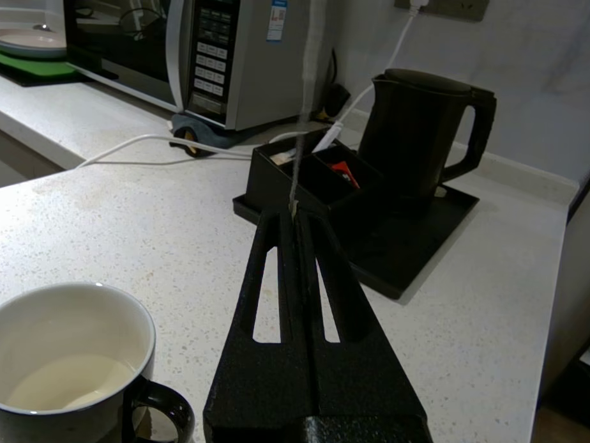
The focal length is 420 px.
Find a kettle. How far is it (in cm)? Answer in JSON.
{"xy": [421, 100], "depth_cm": 53.8}
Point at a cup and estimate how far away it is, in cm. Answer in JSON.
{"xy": [58, 353], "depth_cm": 26.2}
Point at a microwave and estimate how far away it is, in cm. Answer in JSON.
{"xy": [202, 56], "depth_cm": 69.1}
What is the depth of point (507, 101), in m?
0.782
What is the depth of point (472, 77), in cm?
79.6
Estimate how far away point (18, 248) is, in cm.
42.1
